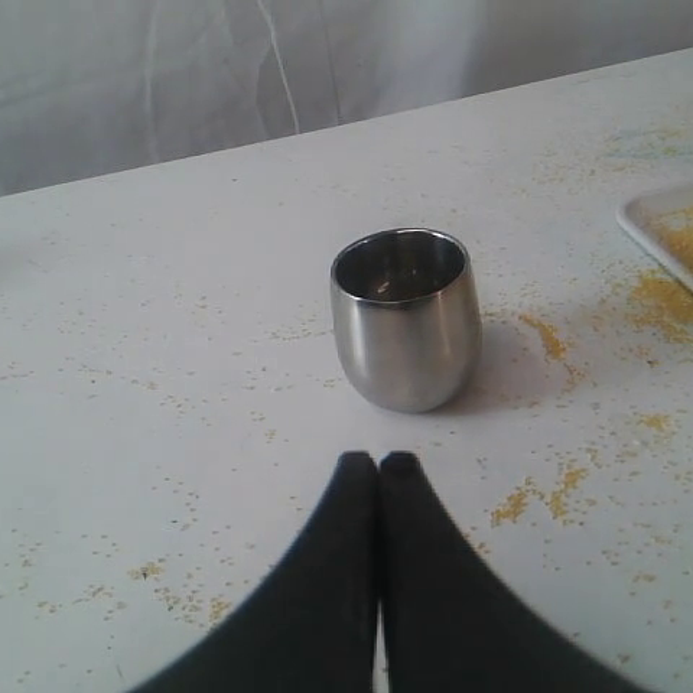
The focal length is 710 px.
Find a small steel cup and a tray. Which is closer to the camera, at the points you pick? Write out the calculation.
Small steel cup: at (403, 285), depth ≈ 36.7 cm
Tray: at (650, 205), depth ≈ 49.2 cm
Comparison: 36.7 < 49.2
Closer: small steel cup
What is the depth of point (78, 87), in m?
0.696
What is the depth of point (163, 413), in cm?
37.9
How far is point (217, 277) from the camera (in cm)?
48.8
